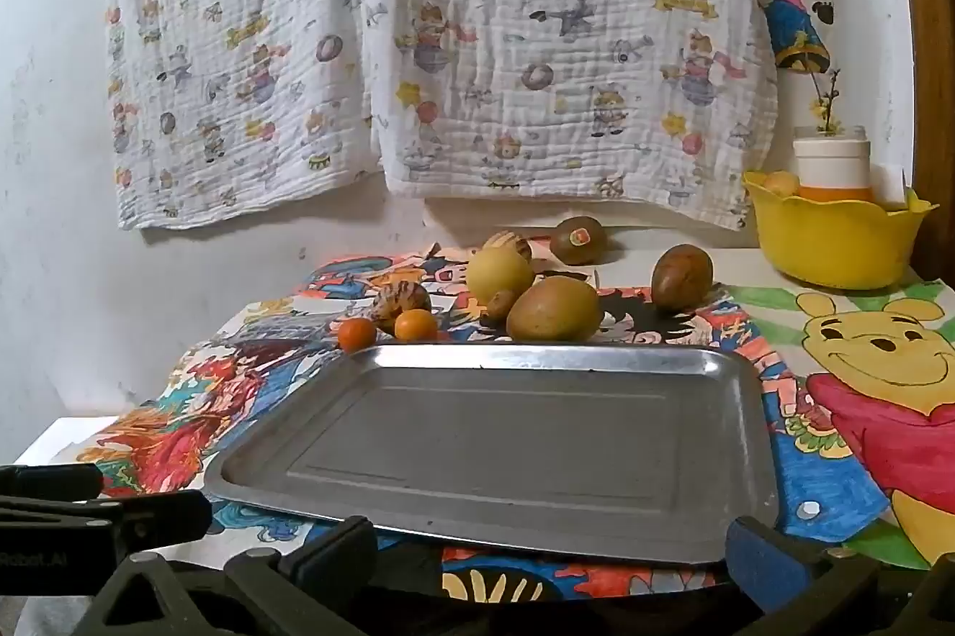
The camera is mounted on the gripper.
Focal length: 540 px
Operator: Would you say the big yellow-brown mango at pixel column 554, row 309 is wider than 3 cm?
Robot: Yes
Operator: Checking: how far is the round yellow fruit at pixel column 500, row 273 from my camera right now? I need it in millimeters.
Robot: 479 mm
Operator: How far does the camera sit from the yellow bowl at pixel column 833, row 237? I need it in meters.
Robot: 0.436 m
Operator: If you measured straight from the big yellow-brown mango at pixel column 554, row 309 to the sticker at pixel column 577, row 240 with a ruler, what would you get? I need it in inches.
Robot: 8.9 in
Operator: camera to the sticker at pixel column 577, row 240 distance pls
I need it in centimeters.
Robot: 58.6 cm
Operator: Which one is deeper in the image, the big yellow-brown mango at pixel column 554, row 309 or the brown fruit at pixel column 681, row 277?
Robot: The brown fruit
